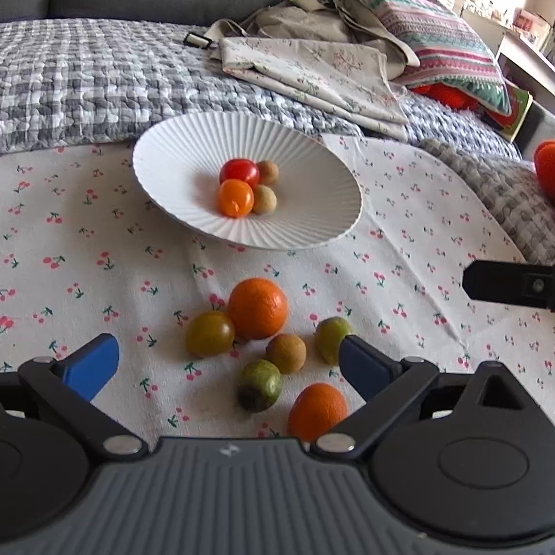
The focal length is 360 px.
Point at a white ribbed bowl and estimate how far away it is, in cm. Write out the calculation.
Pixel: (185, 150)
Edges: (135, 143), (359, 219)
Apparent size = √((359 - 135)² + (219 - 143)²) = 237 px
Physical size ≈ 21.2 cm
Depth = focal length × physical size / apparent size = 360 × 21.2 / 237 = 32.2 cm
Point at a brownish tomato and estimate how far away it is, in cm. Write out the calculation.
Pixel: (209, 333)
Edges: (184, 339), (234, 328)
Apparent size = √((234 - 184)² + (339 - 328)²) = 51 px
Physical size ≈ 3.2 cm
Depth = focal length × physical size / apparent size = 360 × 3.2 / 51 = 22.6 cm
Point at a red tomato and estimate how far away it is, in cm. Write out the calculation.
Pixel: (240, 171)
Edges: (220, 169), (260, 173)
Apparent size = √((260 - 220)² + (173 - 169)²) = 40 px
Physical size ≈ 3.8 cm
Depth = focal length × physical size / apparent size = 360 × 3.8 / 40 = 34.2 cm
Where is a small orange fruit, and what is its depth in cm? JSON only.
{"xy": [317, 411], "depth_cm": 17.8}
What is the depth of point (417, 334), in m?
0.270
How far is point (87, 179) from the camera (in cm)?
32.6
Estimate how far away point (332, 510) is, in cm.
4.4
